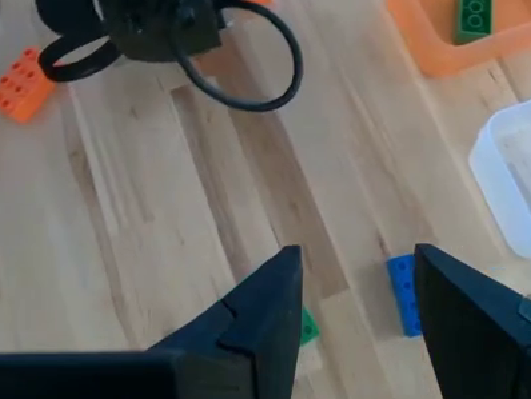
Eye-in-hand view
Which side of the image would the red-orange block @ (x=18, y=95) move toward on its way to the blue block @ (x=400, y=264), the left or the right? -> right
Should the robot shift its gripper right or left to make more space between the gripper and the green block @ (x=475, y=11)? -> left
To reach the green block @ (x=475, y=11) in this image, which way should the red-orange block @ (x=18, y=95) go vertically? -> up
